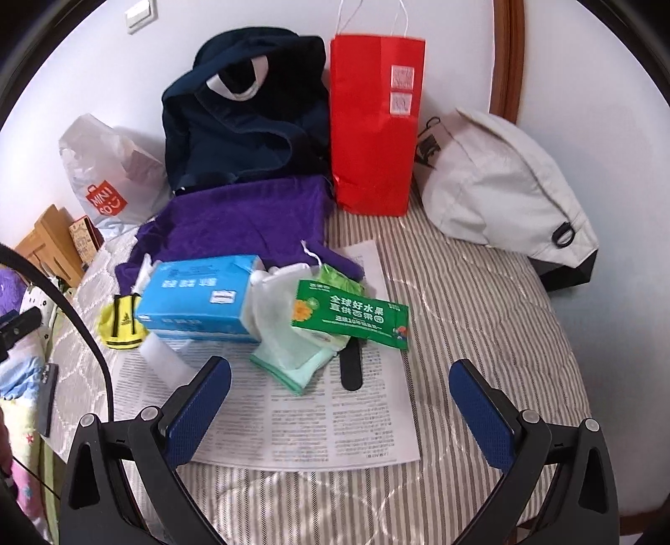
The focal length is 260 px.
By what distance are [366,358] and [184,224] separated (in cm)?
42.0

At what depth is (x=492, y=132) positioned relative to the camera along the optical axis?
258 mm

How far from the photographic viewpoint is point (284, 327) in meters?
0.244

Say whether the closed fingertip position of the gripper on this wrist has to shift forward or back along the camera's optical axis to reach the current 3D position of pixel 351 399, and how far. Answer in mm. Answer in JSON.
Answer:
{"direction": "forward", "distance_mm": 95}

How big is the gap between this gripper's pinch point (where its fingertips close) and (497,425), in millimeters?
83

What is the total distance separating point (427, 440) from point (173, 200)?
1.913ft

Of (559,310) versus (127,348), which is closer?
(127,348)

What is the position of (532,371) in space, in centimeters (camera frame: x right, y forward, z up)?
(21.9, 22.1, -9.9)

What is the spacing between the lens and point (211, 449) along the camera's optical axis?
0.191 m

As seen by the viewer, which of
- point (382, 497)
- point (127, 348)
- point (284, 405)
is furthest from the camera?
point (127, 348)

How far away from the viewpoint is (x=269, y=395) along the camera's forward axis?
0.229 meters

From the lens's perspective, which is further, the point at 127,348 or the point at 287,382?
the point at 127,348

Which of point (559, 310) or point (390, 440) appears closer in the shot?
point (390, 440)

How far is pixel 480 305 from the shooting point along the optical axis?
283 mm

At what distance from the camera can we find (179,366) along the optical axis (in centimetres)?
19.8

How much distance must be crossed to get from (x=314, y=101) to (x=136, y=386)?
1.771 ft

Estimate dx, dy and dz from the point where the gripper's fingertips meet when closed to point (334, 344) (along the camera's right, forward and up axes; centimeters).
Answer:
(-0.6, 10.5, -1.8)

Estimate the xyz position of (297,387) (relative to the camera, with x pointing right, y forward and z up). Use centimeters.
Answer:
(-3.9, 22.4, -9.5)

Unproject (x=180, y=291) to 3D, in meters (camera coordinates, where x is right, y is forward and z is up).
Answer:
(-0.176, 0.246, -0.008)

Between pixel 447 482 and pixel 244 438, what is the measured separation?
191 mm

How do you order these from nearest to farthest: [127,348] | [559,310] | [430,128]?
[127,348], [559,310], [430,128]

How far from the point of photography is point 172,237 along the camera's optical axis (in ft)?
1.328

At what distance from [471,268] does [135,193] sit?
655mm

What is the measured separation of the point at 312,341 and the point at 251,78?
0.403 meters

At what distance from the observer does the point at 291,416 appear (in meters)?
0.216

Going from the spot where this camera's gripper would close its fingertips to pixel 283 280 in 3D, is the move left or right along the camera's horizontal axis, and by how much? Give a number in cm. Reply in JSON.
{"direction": "left", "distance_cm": 5.7}

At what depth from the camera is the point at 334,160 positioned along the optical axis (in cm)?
33.9
